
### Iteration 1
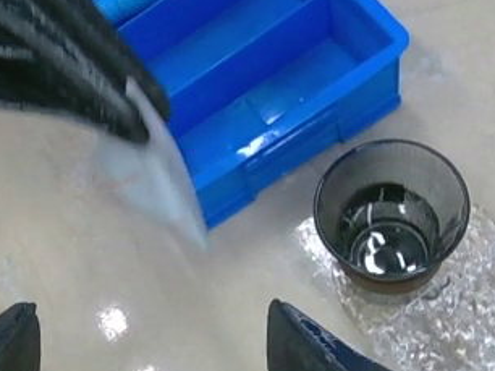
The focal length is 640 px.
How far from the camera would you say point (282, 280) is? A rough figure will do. 48 centimetres
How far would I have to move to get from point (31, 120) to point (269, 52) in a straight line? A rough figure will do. 24 centimetres

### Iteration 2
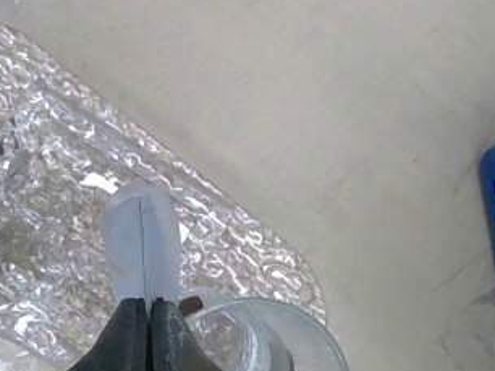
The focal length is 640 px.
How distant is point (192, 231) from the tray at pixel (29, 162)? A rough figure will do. 10 centimetres
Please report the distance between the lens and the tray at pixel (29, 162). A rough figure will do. 33 centimetres
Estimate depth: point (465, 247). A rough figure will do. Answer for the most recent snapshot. 39 centimetres

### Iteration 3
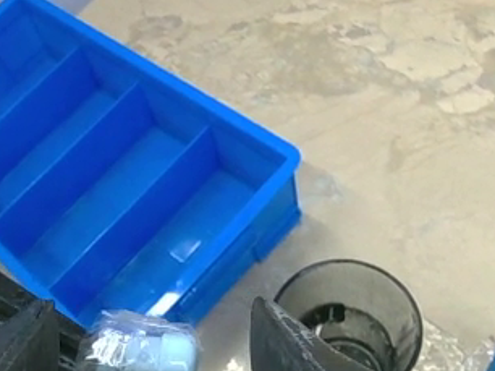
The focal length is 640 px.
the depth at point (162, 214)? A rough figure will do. 52 centimetres
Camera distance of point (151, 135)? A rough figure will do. 58 centimetres
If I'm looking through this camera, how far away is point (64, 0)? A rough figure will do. 72 centimetres

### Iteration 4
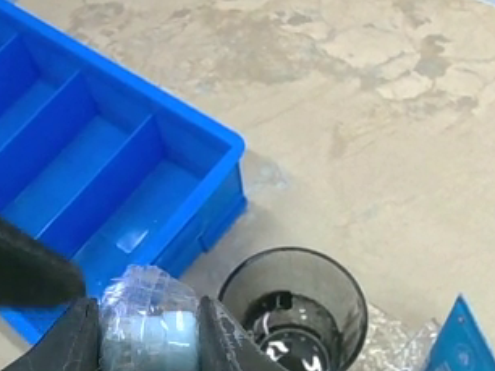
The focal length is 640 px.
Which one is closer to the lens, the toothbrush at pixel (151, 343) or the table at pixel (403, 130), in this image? the toothbrush
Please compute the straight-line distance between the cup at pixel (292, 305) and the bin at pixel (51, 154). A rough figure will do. 26 centimetres
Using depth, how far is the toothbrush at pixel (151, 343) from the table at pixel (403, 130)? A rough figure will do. 45 centimetres
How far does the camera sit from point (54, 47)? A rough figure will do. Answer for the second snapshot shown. 34 centimetres
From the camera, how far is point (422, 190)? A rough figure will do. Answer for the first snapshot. 40 centimetres
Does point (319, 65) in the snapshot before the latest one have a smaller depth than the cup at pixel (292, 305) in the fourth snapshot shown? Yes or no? no
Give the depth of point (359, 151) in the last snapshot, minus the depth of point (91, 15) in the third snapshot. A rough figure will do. -16 centimetres
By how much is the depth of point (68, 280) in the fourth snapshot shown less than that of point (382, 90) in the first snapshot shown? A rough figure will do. 31 centimetres
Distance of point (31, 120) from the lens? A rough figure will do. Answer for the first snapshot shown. 59 centimetres
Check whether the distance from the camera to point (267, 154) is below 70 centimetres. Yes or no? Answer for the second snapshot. yes
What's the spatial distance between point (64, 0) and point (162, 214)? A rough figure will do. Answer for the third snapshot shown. 35 centimetres
